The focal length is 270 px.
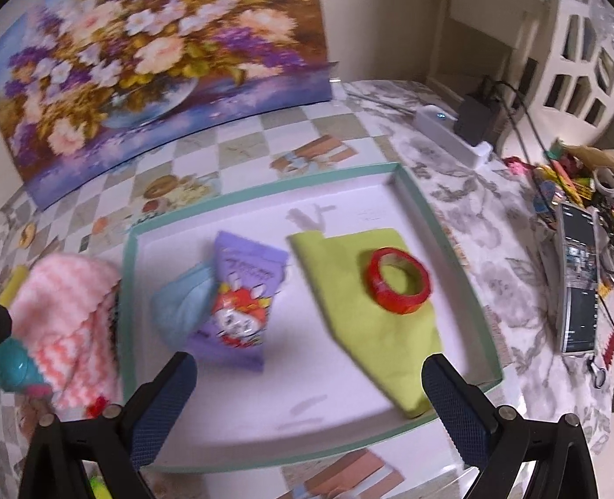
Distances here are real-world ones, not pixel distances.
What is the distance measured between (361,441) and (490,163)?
0.383m

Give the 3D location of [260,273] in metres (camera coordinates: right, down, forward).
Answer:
(-0.035, 0.018, 0.203)

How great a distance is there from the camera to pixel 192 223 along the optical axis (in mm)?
263

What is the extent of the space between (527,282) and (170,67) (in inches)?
20.87

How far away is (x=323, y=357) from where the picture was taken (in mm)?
197

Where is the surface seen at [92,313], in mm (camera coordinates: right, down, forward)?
(-182, 49, 170)

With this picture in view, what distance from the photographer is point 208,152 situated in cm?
33.7

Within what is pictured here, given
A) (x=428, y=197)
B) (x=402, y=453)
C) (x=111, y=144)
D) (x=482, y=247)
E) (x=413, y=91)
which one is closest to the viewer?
(x=402, y=453)

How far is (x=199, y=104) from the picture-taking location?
1.124ft

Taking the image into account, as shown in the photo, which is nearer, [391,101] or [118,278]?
[118,278]

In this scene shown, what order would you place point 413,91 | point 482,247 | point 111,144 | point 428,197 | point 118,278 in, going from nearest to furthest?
point 118,278
point 482,247
point 428,197
point 111,144
point 413,91

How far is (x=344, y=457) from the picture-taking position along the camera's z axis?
6.17 inches

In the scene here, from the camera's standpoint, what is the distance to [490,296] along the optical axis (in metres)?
0.215

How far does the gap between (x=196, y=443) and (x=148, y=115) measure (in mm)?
427

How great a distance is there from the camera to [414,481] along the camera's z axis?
0.458ft

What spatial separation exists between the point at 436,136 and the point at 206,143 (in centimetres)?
32.3

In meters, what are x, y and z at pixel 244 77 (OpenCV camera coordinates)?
(-0.091, -0.257, 0.334)

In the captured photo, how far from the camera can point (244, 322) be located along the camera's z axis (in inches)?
7.22

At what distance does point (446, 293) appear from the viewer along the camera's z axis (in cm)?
21.6

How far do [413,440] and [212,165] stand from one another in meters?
0.365

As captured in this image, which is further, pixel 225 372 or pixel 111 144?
pixel 111 144

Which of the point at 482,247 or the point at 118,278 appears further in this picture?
the point at 482,247

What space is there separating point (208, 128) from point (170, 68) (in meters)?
0.120
